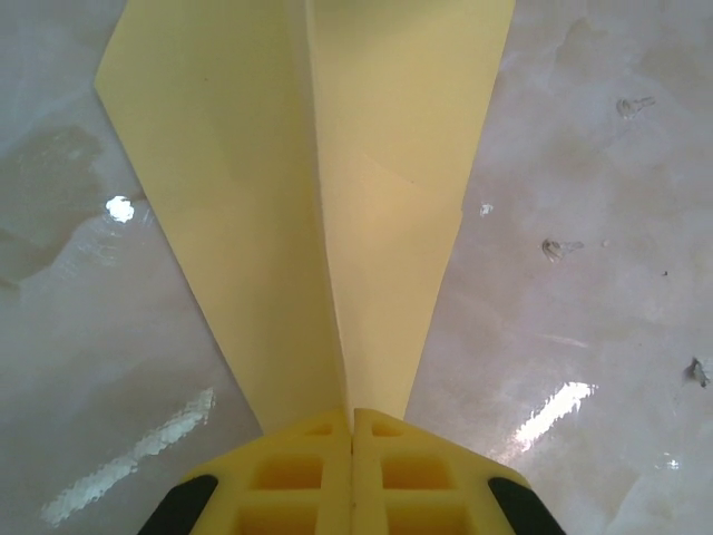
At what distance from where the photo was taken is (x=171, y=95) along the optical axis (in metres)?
0.106

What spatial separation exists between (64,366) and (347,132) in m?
0.085

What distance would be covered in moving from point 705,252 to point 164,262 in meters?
0.149

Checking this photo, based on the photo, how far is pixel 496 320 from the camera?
0.368ft

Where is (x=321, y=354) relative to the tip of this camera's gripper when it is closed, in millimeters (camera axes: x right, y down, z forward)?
(-7, -15, 9)

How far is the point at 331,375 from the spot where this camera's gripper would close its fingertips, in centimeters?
1.4

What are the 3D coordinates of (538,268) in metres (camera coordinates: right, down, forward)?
(0.050, -0.001, 0.116)

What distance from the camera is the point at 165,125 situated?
104mm

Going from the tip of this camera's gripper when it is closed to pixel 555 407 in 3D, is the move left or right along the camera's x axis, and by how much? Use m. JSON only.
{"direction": "right", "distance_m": 0.052}

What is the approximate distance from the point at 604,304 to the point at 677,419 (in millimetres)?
36

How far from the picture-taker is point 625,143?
0.128 metres

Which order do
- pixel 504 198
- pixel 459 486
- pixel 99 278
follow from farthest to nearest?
pixel 504 198
pixel 99 278
pixel 459 486

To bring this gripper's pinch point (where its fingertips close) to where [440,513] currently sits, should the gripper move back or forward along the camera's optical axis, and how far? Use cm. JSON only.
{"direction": "back", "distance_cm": 3.5}

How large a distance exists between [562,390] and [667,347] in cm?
3.5

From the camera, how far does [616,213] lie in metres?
0.124

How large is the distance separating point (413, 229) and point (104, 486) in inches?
3.56

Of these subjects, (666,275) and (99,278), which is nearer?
(99,278)

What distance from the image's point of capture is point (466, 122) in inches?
4.70

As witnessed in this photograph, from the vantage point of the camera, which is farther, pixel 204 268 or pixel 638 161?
pixel 638 161

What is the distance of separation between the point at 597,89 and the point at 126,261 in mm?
138

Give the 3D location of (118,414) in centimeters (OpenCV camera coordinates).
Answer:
(-5.0, 3.1, 9.4)

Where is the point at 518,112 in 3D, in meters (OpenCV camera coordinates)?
(0.048, -0.045, 0.123)

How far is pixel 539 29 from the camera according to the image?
12.9 centimetres

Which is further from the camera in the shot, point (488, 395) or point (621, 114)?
point (621, 114)

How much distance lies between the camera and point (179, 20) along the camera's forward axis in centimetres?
10.9

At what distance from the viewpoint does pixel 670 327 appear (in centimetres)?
12.1

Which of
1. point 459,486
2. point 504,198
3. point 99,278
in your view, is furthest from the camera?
point 504,198
